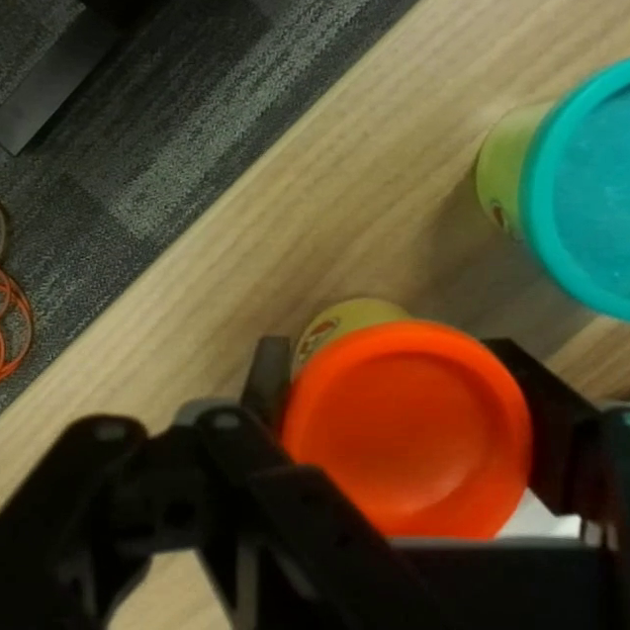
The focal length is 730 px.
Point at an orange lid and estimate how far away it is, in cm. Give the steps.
Location: (408, 430)
Opposite edges: (292, 377), (528, 477)
Apparent size = √((528 − 292)² + (477 − 377)²) = 256 px
Real size ≈ 5.2 cm
Distance from the camera = focal length × real size ÷ apparent size = 730 × 5.2 ÷ 256 = 14.8 cm
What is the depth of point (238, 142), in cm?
124.1
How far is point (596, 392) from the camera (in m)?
0.20
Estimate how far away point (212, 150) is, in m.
1.24
